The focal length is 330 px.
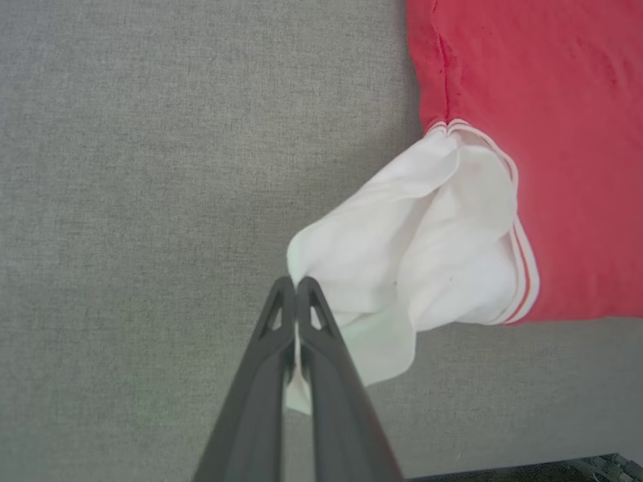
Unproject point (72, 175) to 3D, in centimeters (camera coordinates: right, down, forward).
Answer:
(-13.0, -3.4, 15.9)

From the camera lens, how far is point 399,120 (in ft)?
0.63

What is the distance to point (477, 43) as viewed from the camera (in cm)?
20.1

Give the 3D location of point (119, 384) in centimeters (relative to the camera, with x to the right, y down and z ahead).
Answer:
(-10.0, 7.2, 15.6)

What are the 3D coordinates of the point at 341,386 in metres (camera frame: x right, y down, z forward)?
(0.004, 0.028, 0.063)

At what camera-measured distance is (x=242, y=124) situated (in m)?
0.17

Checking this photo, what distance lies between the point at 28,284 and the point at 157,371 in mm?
80

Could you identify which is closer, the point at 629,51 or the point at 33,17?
the point at 33,17

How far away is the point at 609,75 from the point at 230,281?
0.28 meters

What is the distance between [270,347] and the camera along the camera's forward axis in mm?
72

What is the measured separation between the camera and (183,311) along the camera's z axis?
0.534 ft

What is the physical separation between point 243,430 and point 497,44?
0.25 metres

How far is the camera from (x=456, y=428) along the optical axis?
0.616ft

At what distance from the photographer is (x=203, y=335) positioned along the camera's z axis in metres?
0.17

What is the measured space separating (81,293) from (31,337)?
0.106 feet

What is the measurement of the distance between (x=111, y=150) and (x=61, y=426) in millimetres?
140

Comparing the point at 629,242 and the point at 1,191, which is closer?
the point at 1,191

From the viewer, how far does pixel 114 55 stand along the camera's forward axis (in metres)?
0.17

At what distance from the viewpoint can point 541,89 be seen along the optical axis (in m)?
0.21

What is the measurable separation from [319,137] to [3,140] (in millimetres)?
172
